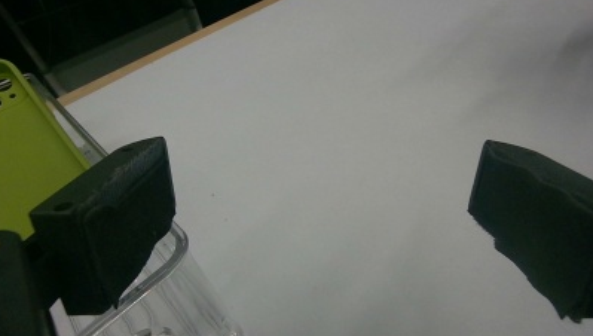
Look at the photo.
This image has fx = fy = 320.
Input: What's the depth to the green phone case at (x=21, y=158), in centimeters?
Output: 21.5 centimeters.
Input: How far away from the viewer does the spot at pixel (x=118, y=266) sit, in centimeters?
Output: 6.9 centimeters.
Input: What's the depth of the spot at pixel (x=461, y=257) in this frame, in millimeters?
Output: 159 millimeters.
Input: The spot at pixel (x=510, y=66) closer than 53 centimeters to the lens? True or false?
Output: True.
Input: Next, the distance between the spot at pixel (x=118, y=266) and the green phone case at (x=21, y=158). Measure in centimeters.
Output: 20.8 centimeters.
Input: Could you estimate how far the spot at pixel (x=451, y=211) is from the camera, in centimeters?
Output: 17.9 centimeters.
